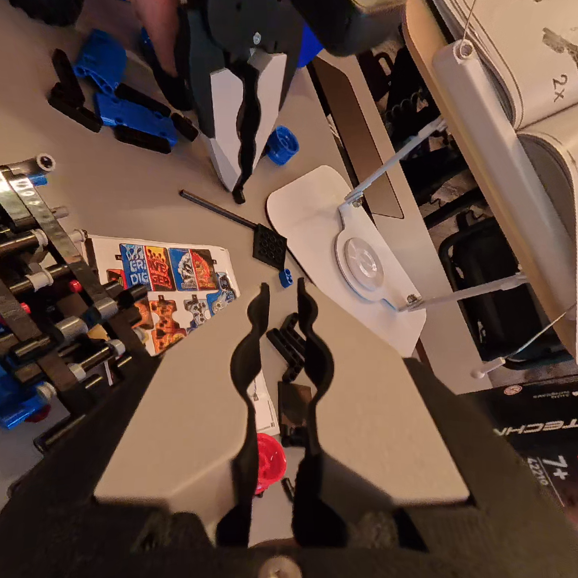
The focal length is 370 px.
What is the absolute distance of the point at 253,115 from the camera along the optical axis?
11.19 inches

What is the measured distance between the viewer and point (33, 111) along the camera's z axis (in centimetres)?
23.6

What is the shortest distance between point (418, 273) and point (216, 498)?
497 millimetres

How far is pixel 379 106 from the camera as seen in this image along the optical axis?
256.1 centimetres

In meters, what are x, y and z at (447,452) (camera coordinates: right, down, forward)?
(0.030, 0.031, 0.069)

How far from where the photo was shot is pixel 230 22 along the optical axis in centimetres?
21.7

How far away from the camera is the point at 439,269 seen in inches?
22.69

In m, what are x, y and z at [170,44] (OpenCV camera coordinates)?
(-0.071, -0.145, 0.238)

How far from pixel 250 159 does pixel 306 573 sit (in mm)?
295

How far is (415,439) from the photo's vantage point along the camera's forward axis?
7.1cm

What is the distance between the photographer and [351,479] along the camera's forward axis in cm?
6.5

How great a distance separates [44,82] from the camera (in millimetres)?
249

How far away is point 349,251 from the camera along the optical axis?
39.5cm

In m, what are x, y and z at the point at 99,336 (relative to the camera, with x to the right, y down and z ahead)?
(-0.092, 0.024, 0.180)

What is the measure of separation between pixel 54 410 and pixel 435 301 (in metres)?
0.35
